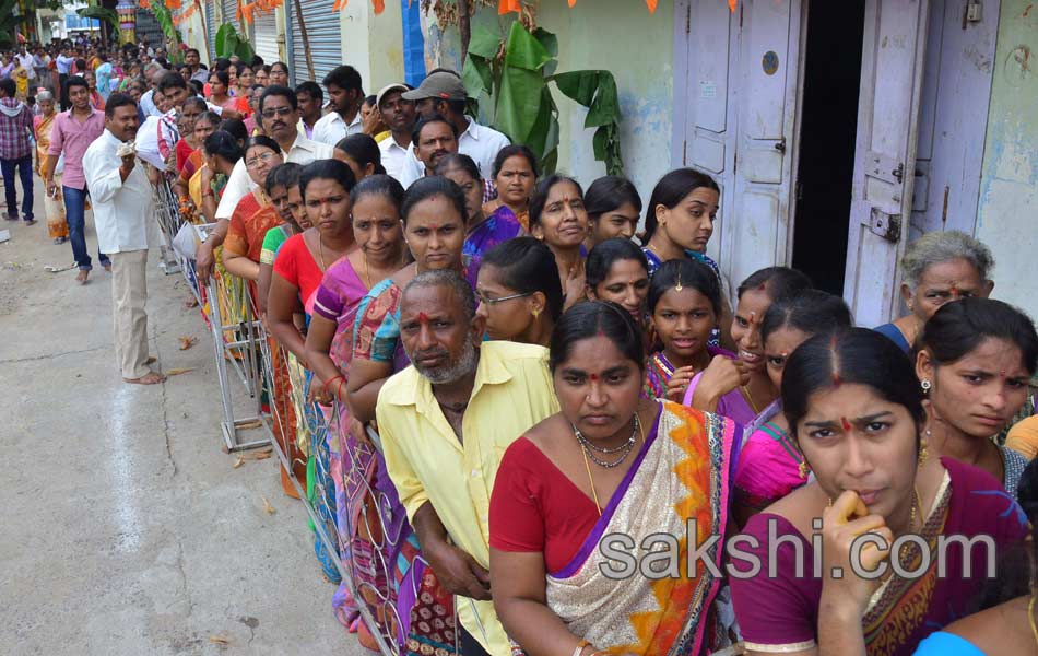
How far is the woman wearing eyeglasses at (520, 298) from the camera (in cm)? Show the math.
Edge pixels: (523, 236), (523, 343)
Real size ≈ 33.3 cm
Size in the image = 343 - 236 = 107 px
Focal length ≈ 890 px
Depth = focal length * real size / size in the image = 890 * 33.3 / 107 = 277.0 cm
